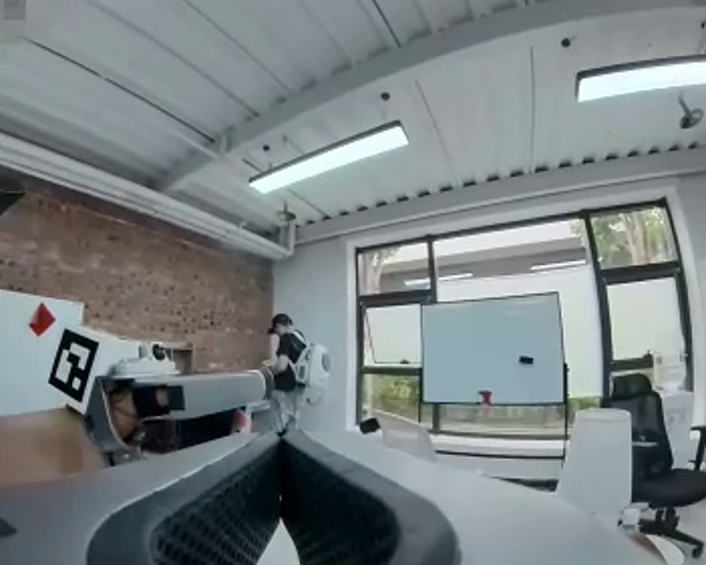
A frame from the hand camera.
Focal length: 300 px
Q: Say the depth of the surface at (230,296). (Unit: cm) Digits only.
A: 332.3
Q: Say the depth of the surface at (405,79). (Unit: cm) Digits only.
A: 151.0
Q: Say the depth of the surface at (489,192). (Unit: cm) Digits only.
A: 300.3
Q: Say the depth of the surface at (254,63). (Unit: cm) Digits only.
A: 147.9
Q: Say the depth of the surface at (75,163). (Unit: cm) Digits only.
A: 157.6
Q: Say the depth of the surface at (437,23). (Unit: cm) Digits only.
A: 134.4
